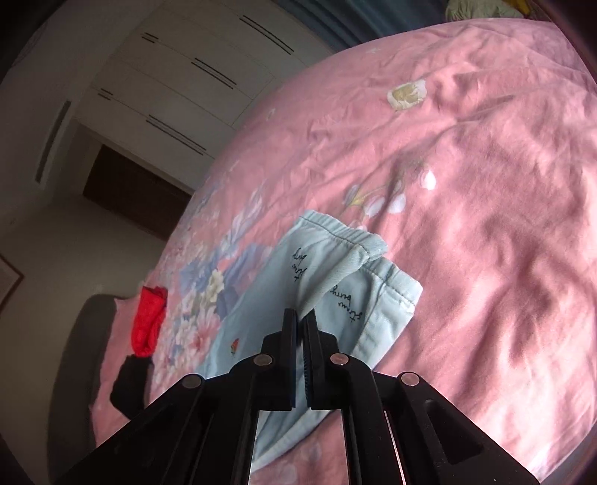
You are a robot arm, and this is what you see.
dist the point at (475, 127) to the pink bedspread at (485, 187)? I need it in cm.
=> 6.6
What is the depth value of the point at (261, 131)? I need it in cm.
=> 63.1
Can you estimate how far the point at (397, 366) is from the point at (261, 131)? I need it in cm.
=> 70.3
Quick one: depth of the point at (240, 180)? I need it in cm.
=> 56.2
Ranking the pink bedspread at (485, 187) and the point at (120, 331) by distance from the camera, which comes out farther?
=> point at (120, 331)
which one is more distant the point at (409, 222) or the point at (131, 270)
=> point at (131, 270)
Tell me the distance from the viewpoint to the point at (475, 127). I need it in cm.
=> 13.1
